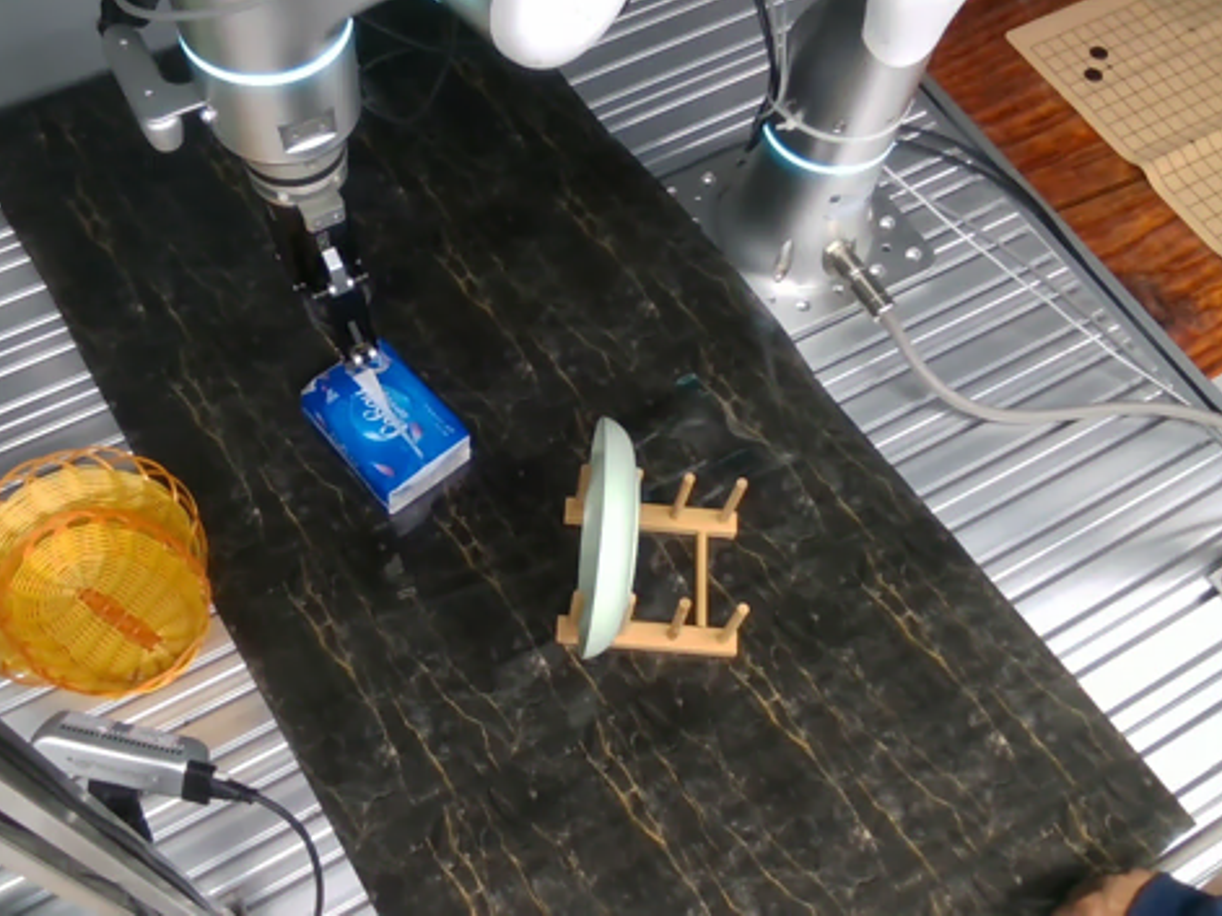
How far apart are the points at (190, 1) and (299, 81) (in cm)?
7.9
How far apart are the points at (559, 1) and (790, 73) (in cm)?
46.8
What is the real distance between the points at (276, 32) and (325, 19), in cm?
3.2
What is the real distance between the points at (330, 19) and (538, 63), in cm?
12.1
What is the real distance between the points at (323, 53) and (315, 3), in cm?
3.6
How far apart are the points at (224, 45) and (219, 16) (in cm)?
2.0
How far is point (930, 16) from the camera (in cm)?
92.5
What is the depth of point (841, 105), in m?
1.009
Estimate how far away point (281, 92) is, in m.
0.691
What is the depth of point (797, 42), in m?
1.006
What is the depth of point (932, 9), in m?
0.917
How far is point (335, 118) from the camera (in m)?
0.732
